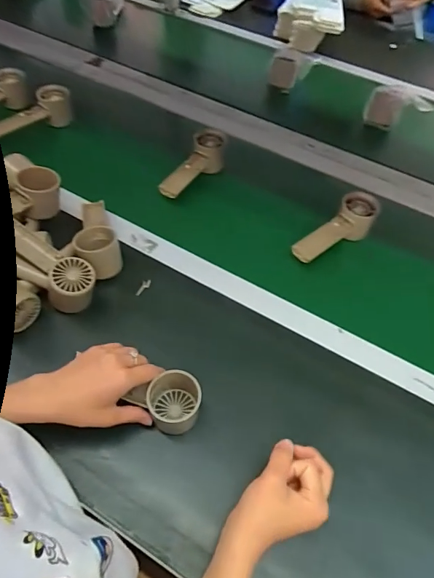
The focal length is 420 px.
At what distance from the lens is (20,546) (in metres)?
0.248

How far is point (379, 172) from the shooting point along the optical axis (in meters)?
0.777

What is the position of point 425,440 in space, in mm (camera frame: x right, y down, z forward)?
(243, 177, 487)

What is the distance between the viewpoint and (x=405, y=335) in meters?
0.650

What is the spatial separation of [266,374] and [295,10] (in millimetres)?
940

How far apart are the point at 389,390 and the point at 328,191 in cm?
35.7

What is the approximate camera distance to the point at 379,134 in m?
0.876

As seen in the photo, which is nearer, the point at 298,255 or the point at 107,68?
the point at 298,255

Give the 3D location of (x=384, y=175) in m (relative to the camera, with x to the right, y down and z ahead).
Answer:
(0.308, -0.209, 0.771)

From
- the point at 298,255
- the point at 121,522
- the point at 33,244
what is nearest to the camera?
the point at 121,522

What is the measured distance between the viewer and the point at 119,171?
873 millimetres

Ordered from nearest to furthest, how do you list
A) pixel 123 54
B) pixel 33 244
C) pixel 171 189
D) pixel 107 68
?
pixel 33 244 < pixel 171 189 < pixel 107 68 < pixel 123 54

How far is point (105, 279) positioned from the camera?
576 millimetres

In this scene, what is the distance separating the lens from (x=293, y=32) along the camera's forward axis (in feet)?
3.429

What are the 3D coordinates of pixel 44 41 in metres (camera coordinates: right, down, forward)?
(-0.417, -0.598, 1.009)

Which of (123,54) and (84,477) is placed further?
(123,54)

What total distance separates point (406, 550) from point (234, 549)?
0.626ft

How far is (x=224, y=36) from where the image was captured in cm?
107.5

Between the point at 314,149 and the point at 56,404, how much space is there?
0.653 m

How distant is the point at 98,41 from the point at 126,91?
0.322 metres

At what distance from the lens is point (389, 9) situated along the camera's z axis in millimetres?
1193

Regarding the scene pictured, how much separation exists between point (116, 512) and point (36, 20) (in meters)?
1.271

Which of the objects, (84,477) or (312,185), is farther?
(312,185)
